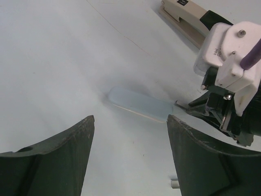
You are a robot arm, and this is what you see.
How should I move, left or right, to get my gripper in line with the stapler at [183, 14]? Right.
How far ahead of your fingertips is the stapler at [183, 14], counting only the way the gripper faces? About 21.1 centimeters.
